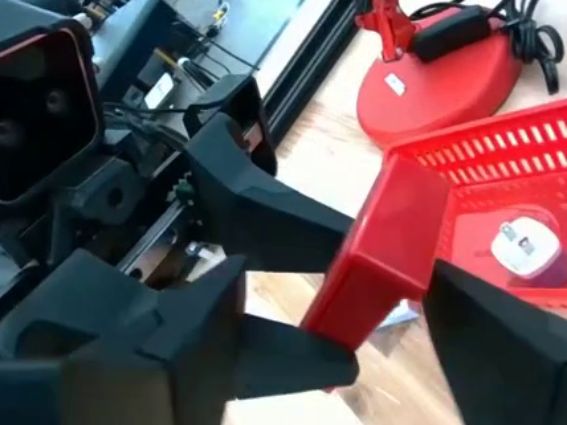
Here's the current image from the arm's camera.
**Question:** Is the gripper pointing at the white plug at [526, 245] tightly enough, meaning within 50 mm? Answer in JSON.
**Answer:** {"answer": false}

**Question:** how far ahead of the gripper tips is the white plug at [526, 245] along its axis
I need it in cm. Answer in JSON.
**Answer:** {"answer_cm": 11.3}

